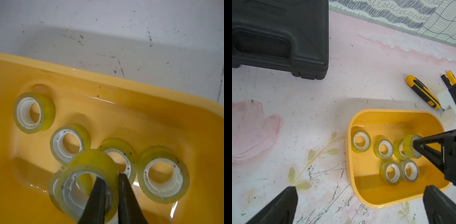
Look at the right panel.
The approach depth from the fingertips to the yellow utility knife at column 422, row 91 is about 0.33 metres.
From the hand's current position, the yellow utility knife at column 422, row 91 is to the right.
